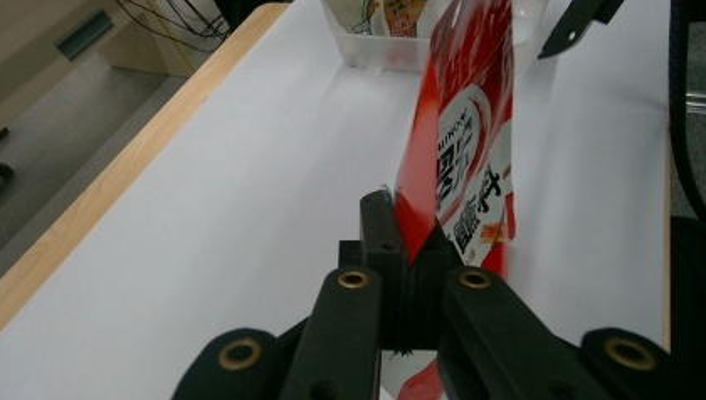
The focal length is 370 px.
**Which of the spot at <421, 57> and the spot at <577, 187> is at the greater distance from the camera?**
The spot at <421, 57>.

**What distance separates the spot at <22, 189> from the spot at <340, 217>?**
Approx. 169.7 cm.

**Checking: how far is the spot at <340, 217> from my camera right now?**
Approx. 32.9 cm.

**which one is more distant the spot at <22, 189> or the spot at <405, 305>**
The spot at <22, 189>.

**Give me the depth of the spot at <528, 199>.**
Approx. 30.1 cm.

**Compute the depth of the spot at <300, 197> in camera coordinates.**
Approx. 35.2 cm.

